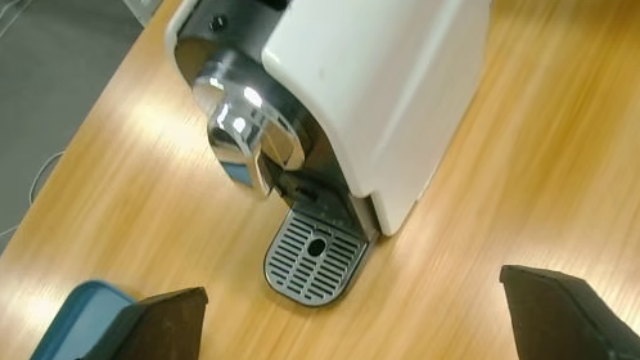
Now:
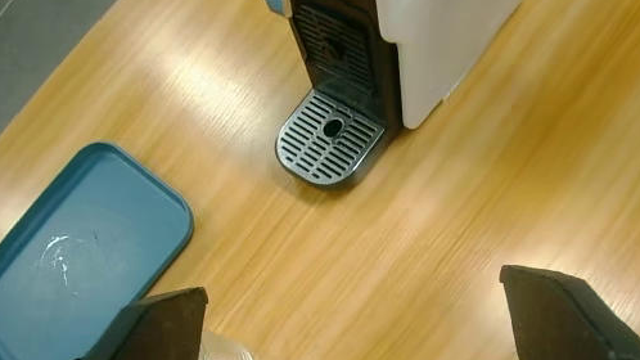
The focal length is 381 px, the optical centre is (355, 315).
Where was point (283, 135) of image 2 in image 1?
[270, 260]
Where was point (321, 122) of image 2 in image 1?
[305, 243]
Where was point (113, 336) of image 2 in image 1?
on the gripper
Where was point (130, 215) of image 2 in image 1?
hidden
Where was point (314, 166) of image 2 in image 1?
[304, 287]
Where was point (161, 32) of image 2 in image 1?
[132, 157]
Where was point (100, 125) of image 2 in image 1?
[90, 253]
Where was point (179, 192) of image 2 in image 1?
hidden
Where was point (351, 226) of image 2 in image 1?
[349, 336]
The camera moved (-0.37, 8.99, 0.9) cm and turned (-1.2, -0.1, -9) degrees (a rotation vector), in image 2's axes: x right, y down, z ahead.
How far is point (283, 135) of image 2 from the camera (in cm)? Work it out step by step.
Match in image 1: (270, 260)
Lens distortion: small
Corrected for the turn = (270, 260) rotated by (1.2, 0.1, 9) degrees = (281, 239)
Shift in y = 239 - 135 = 104 px
Pixels from centre = 239 - 315 = -76 px
Depth = (focal length · move down - pixels from centre · move ahead) / shift = (381 · 8.99 - (-76) · 0.9) / 104 = (3425.19 - (-68.4)) / 104 = 3493.59 / 104 = 33.6 cm
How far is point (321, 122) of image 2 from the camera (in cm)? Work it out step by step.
Match in image 1: (305, 243)
Lens distortion: small
Corrected for the turn = (305, 243) rotated by (1.2, 0.1, 9) degrees = (318, 228)
Shift in y = 228 - 122 = 106 px
Pixels from centre = 228 - 315 = -87 px
Depth = (focal length · move down - pixels from centre · move ahead) / shift = (381 · 8.99 - (-87) · 0.9) / 106 = (3425.19 - (-78.3)) / 106 = 3503.49 / 106 = 33.1 cm
